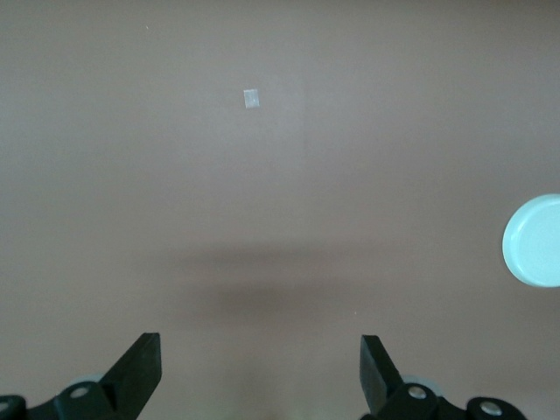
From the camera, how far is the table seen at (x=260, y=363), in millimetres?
659 millimetres

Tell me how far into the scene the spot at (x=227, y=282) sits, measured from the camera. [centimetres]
63 centimetres

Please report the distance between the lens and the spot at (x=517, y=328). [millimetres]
665 millimetres

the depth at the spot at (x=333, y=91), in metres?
0.59 metres

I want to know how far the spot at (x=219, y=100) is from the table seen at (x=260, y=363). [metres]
0.50 metres

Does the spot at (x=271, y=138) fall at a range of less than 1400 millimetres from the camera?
yes

